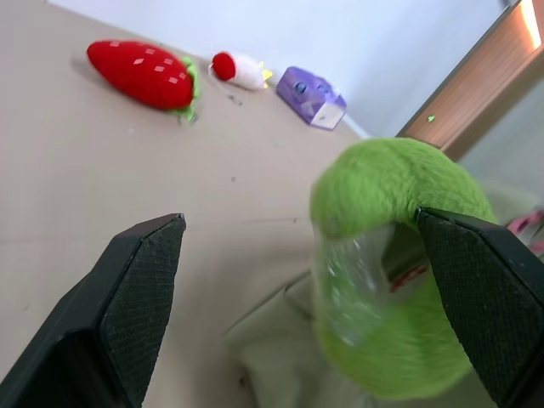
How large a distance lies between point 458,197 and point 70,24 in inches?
19.07

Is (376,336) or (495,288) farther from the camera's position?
(376,336)

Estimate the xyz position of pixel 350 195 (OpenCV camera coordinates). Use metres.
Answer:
(0.024, -0.002, 0.101)

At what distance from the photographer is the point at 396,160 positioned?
106mm

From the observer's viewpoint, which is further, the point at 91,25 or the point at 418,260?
the point at 91,25

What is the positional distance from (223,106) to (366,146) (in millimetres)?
393

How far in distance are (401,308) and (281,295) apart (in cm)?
7.1

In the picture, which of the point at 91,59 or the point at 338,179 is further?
the point at 91,59

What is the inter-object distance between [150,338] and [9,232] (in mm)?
150

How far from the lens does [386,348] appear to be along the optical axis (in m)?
0.101

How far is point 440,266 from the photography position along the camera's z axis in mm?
89

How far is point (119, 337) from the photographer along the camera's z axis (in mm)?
61

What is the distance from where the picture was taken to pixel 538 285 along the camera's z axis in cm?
6.0

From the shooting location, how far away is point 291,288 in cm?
16.0

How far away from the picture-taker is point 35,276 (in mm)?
164

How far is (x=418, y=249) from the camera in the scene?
0.351 feet

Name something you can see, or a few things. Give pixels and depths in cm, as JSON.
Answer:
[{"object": "keychain", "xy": [386, 281], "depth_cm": 10.8}]

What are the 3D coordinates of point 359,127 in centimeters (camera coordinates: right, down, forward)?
(23.0, -20.0, 88.3)
